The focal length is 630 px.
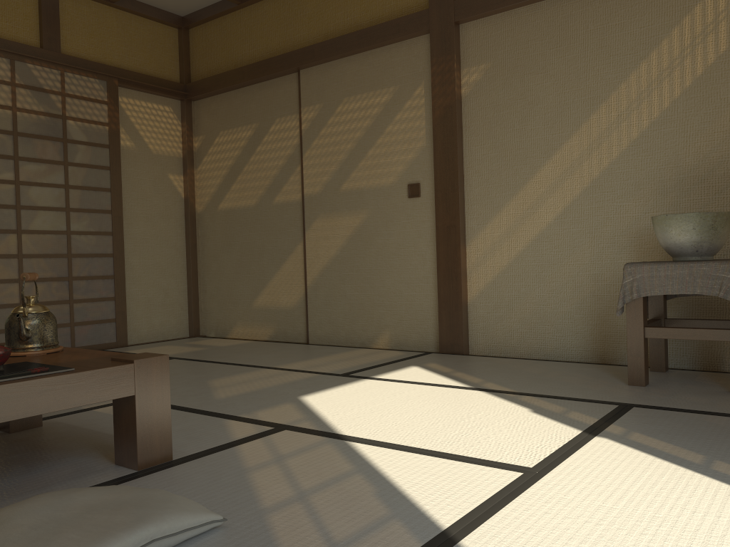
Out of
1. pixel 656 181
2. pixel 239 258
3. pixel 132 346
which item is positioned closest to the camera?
pixel 656 181

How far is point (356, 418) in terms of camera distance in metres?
2.57

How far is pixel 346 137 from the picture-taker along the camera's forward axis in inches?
192

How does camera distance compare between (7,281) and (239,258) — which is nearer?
(7,281)

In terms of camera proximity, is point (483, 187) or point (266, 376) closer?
point (266, 376)

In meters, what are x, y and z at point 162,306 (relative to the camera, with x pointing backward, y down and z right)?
(-5.75, 0.30, -1.84)

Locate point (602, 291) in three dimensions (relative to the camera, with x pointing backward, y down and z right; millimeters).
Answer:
(-3752, 108, 1407)

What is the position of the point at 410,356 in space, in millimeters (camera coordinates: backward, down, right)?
(-4223, 555, 302)

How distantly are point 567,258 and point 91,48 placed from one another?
4163 mm

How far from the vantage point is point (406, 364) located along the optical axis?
3901 millimetres

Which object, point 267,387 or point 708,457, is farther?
point 267,387

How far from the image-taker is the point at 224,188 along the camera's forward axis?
18.9ft

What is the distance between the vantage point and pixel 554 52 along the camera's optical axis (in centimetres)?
387

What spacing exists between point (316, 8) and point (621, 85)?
252cm

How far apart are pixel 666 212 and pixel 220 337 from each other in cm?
389

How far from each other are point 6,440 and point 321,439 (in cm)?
122

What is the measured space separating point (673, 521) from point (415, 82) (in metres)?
3.59

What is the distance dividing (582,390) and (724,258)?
116 centimetres

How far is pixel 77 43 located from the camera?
5.14m

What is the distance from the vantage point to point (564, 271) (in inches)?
153

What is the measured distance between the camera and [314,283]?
202 inches

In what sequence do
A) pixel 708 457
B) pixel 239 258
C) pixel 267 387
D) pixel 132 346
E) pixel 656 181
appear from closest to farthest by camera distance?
1. pixel 708 457
2. pixel 267 387
3. pixel 656 181
4. pixel 132 346
5. pixel 239 258

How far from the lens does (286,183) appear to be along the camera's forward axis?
5304mm
